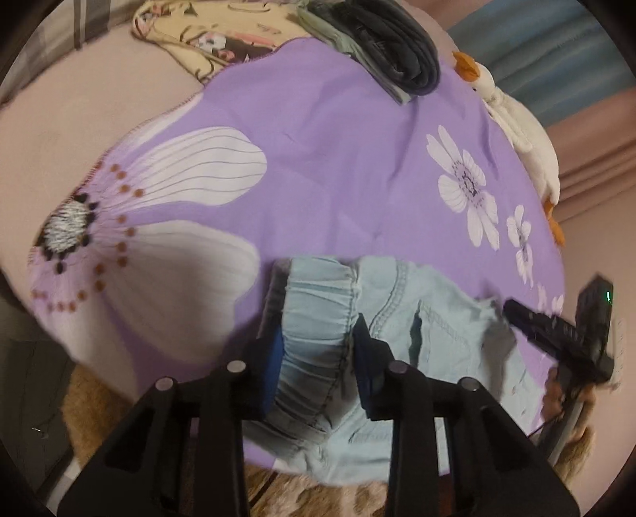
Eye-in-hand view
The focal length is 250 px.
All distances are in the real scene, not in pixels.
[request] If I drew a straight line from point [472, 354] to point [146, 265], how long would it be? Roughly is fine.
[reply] 30 cm
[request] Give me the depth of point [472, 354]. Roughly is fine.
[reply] 22 cm
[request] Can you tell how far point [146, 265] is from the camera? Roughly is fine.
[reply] 10 cm
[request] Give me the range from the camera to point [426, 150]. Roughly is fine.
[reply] 29 cm
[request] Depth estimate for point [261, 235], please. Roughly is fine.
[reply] 14 cm
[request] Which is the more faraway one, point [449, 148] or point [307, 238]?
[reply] point [449, 148]
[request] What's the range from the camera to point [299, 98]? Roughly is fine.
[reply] 18 cm
